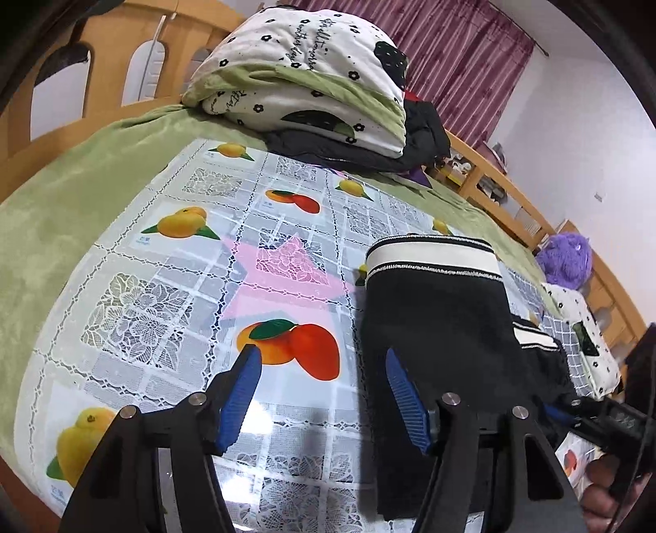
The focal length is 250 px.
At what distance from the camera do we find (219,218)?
0.263m

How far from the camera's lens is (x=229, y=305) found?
194 millimetres

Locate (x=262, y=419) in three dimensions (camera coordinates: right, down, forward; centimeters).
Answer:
(-3.9, 8.6, 14.2)

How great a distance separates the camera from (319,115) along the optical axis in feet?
1.623

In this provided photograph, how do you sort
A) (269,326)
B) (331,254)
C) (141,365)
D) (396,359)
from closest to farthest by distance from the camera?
1. (396,359)
2. (141,365)
3. (269,326)
4. (331,254)

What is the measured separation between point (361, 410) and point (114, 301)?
0.683 ft

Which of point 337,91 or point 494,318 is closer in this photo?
point 494,318

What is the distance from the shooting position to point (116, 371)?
4.49 inches

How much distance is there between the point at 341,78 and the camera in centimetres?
44.4

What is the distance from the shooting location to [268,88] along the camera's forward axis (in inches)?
17.59

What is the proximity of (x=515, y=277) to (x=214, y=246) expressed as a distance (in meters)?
0.827

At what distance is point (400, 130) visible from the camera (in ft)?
1.824

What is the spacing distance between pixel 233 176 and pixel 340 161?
299 mm

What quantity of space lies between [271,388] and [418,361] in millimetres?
118

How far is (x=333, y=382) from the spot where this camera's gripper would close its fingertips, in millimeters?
67

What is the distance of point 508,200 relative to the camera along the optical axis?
1.748 m

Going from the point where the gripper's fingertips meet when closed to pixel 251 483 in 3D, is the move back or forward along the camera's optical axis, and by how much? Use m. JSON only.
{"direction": "back", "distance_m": 0.021}

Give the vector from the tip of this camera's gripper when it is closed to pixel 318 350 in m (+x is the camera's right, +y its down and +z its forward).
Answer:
(-0.004, 0.018, 0.069)

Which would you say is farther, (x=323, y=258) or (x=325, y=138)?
(x=325, y=138)

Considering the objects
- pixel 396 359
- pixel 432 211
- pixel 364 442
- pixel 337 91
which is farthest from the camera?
pixel 432 211

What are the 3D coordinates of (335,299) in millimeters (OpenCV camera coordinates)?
(12, 15, 250)

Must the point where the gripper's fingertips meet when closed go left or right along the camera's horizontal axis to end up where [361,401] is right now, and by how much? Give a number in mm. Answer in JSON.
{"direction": "right", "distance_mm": 29}

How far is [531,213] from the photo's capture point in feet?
3.346

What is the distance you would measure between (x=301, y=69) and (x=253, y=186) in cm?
37.3

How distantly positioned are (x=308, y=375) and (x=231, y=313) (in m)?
0.077

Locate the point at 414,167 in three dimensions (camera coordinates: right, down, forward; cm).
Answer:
(27.9, -36.0, 68.3)

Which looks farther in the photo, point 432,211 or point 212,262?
point 432,211
